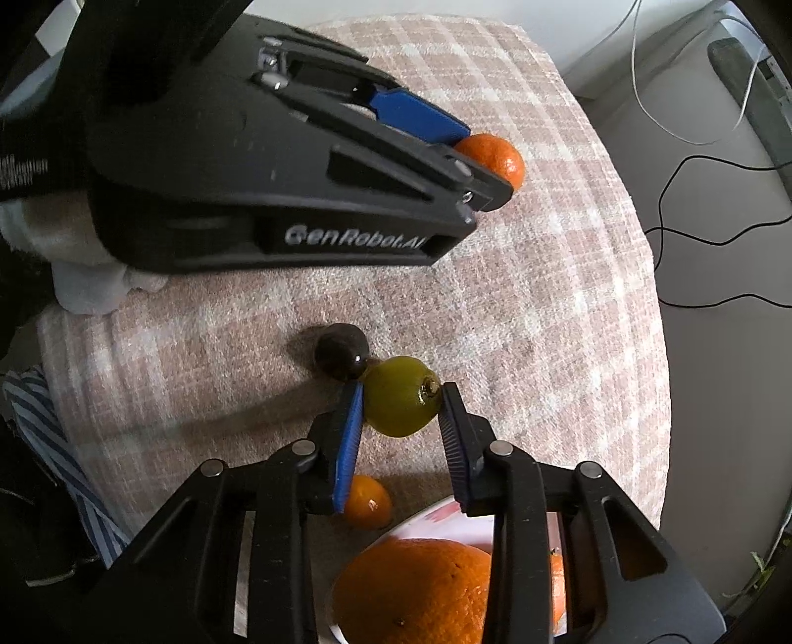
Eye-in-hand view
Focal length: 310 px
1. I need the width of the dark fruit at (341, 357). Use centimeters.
approximately 2.3 centimeters
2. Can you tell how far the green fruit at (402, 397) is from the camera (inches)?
approximately 4.3 inches
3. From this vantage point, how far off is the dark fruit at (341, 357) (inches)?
approximately 4.7 inches
